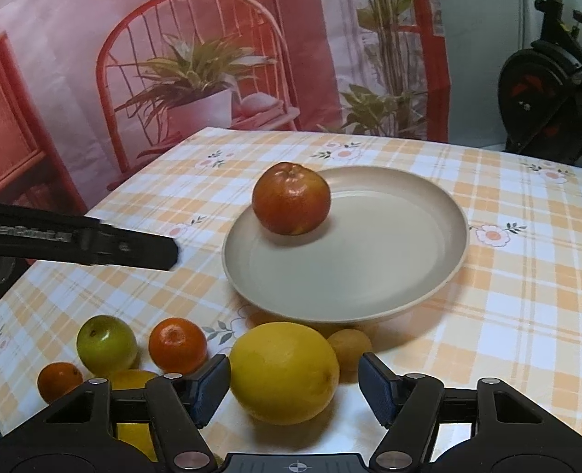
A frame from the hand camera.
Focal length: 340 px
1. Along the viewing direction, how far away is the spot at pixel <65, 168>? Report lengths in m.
0.608 m
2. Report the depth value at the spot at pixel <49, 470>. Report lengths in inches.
1.6 in
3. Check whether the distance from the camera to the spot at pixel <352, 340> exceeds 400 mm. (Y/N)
N
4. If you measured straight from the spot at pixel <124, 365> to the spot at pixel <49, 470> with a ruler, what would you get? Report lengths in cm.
19.5 cm
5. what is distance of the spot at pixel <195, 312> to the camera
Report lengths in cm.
26.3 cm
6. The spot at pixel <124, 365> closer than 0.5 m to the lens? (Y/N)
Y
